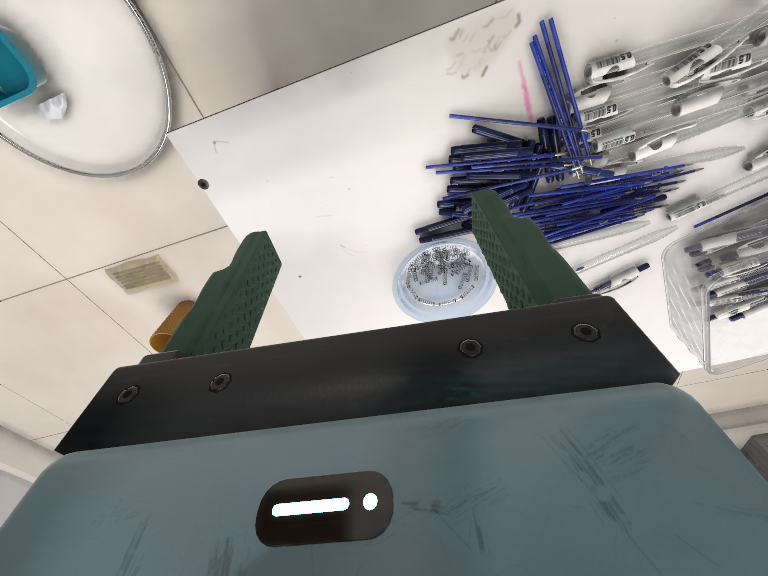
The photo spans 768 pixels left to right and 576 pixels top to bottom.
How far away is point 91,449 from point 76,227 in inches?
33.43

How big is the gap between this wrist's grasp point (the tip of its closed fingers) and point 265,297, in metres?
0.056

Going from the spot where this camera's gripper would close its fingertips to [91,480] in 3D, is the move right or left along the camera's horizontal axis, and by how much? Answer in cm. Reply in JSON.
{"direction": "left", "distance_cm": 4.2}

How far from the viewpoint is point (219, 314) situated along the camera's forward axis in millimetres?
105

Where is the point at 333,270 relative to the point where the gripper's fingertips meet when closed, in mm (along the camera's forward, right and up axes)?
(192, -48, -8)

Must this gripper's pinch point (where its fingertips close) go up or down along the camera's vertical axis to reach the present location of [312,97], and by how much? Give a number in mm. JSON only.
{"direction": "up", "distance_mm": 119}

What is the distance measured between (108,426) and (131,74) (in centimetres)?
67.3

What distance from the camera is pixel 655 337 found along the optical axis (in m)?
0.427

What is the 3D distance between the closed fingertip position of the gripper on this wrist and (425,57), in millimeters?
167

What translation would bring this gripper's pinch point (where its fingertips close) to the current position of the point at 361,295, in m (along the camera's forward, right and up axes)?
(0.214, -0.019, -0.036)

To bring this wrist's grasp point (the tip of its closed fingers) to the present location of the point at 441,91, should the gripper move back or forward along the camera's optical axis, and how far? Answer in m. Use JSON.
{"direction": "forward", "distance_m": 0.096}

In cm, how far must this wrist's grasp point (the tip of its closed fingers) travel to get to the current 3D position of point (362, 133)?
15.0

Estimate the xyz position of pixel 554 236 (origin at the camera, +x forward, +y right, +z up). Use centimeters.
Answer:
(31.6, 16.9, 5.1)

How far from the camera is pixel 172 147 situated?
57.5 cm

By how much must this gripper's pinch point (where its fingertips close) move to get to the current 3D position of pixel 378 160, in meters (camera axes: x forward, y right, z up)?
(0.125, 0.002, 0.083)

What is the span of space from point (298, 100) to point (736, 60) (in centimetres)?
31.3

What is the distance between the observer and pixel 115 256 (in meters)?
0.704

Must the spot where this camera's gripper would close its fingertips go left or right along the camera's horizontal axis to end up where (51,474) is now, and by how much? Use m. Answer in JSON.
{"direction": "left", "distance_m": 0.051}

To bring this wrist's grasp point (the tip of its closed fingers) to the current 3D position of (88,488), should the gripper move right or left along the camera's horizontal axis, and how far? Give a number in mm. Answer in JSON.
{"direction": "left", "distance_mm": 42}

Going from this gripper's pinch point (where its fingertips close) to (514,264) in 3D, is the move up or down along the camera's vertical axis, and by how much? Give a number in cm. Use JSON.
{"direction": "down", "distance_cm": 2.0}
